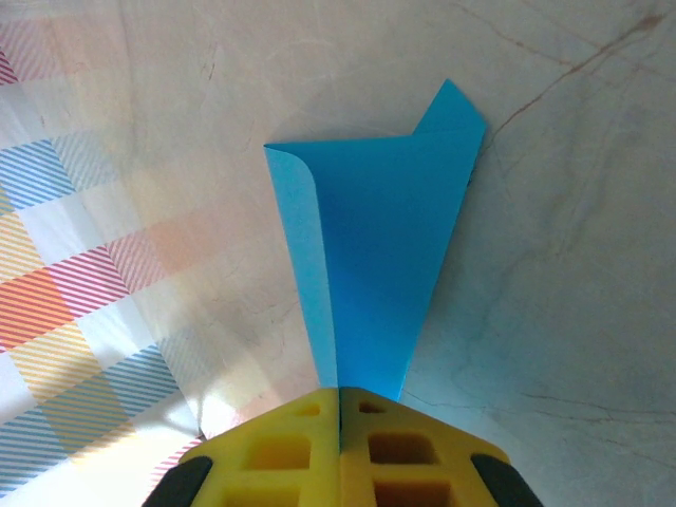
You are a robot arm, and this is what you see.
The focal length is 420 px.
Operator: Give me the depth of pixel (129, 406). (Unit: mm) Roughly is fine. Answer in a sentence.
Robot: Along the camera's viewing axis, pixel (129, 406) is 635 mm out.
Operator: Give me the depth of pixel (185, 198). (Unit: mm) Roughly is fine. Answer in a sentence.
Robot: Along the camera's viewing axis, pixel (185, 198) is 220 mm out.
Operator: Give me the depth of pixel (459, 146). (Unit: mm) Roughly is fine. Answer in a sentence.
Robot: Along the camera's viewing axis, pixel (459, 146) is 77 mm out.
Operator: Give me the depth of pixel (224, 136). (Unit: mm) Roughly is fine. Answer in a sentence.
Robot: Along the camera's viewing axis, pixel (224, 136) is 156 mm out.
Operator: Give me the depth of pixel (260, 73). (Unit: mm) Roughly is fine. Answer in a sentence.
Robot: Along the camera's viewing axis, pixel (260, 73) is 122 mm out.
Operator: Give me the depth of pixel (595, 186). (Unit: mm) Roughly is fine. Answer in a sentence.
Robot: Along the camera's viewing axis, pixel (595, 186) is 65 mm out.
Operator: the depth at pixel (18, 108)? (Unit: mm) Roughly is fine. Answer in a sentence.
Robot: In camera coordinates, pixel (18, 108) has a depth of 594 mm.
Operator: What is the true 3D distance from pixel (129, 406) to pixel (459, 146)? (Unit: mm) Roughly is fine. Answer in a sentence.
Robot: The real-world distance between pixel (129, 406) and pixel (459, 146) is approximately 700 mm.
